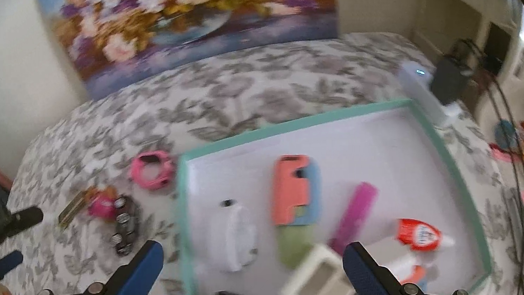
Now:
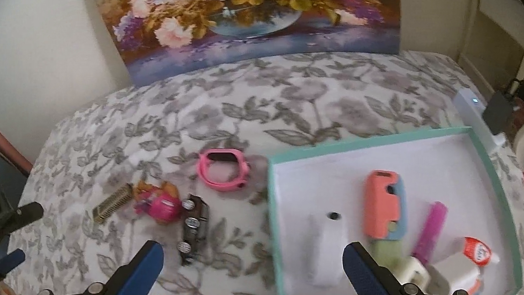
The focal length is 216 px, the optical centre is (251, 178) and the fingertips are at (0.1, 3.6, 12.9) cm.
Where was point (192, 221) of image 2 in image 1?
[122, 217]
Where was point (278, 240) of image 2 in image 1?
[186, 229]
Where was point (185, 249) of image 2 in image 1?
[116, 241]
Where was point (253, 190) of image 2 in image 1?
[176, 185]
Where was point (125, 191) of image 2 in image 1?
[80, 197]
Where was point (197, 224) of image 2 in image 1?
[126, 220]
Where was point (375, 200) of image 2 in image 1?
[280, 186]
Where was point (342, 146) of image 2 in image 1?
[251, 136]
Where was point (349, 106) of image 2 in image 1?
[272, 95]
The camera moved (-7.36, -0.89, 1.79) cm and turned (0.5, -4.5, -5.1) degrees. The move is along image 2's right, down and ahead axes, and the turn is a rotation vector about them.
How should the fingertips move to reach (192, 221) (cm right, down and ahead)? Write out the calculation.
Match in image 1: (122, 217)
Lens distortion: too large to triangulate
Estimated depth ~ 20.3 cm
Right of the camera ~ -5.7 cm
Down from the camera ~ 4.2 cm
Offset = (right, down, depth) - fingertips = (-5.7, 4.2, 20.3) - (0.1, 3.6, 12.9) = (-5.8, 0.6, 7.4) cm
Between the fingers? no
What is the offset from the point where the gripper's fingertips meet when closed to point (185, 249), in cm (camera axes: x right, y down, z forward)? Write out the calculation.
Match in image 1: (116, 241)
Lens distortion: too large to triangulate
Estimated depth ~ 18.7 cm
Right of the camera ~ -6.1 cm
Down from the camera ~ 6.5 cm
Offset = (right, down, depth) - fingertips = (-6.1, 6.5, 18.7) - (0.1, 3.6, 12.9) = (-6.2, 2.9, 5.8) cm
Between the fingers? no
